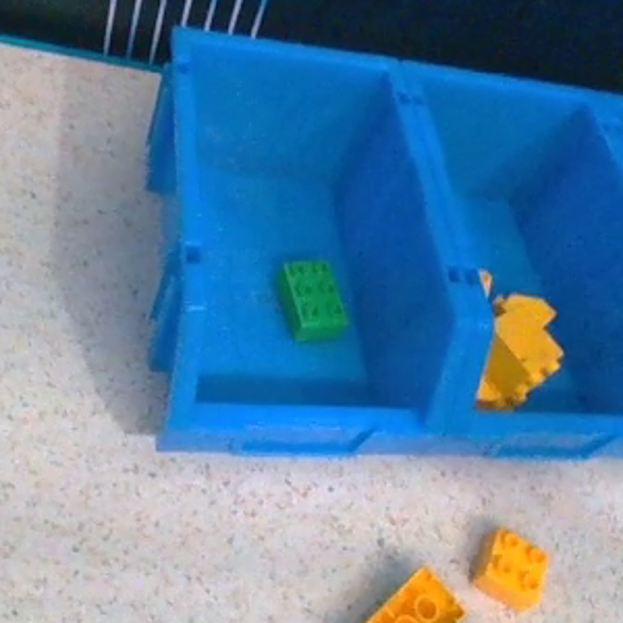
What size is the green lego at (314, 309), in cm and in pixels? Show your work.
Real size ≈ 5.0 cm
Edges: (300, 263), (322, 336)
Apparent size = √((322 - 300)² + (336 - 263)²) = 76 px
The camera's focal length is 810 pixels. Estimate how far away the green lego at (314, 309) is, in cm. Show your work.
Depth = focal length × real size / apparent size = 810 × 5.0 / 76 = 53.3 cm
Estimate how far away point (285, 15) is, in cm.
62.4
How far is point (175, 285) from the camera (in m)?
0.40
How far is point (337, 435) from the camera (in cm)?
43.3
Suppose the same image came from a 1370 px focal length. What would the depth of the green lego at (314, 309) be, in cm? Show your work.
Depth = focal length × real size / apparent size = 1370 × 5.0 / 76 = 90.1 cm
